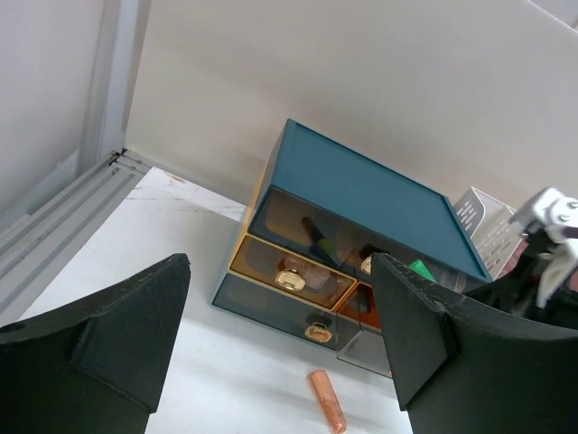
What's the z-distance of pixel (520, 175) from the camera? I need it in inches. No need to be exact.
~28 in

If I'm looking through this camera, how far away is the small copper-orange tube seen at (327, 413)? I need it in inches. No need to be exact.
~19 in

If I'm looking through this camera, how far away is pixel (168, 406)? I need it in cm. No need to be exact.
~40 cm

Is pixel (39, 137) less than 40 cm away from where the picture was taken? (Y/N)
N

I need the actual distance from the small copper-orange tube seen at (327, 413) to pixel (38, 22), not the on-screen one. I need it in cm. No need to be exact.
~63 cm

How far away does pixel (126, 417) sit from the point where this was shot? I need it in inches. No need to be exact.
~4 in

